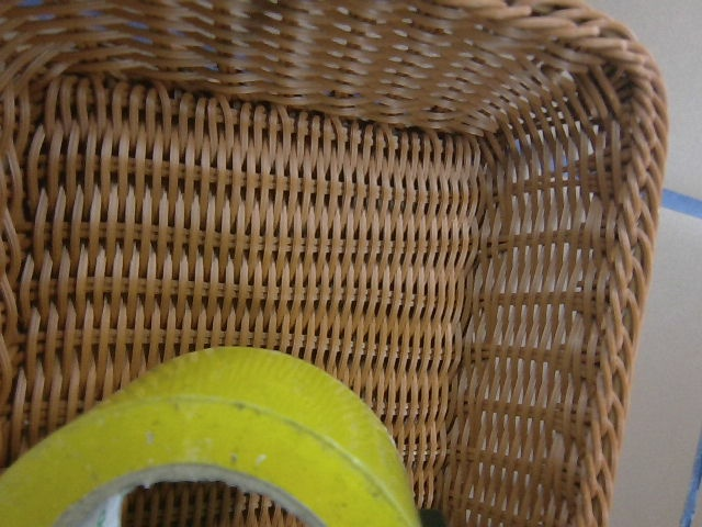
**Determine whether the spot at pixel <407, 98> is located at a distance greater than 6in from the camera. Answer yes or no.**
yes

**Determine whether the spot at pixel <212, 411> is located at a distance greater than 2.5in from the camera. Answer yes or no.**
yes

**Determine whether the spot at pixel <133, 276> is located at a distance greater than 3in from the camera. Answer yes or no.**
yes

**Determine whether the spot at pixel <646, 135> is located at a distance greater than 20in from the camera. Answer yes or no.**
no

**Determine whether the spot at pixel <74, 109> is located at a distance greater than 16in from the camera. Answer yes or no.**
no

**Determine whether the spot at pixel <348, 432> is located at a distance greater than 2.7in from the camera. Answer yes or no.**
yes

